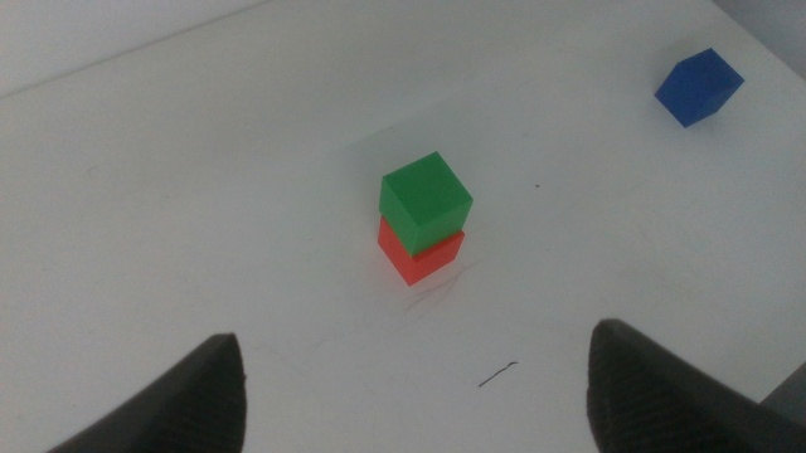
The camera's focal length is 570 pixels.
[INFO] fingertip-to-green cube distance (mm): 295
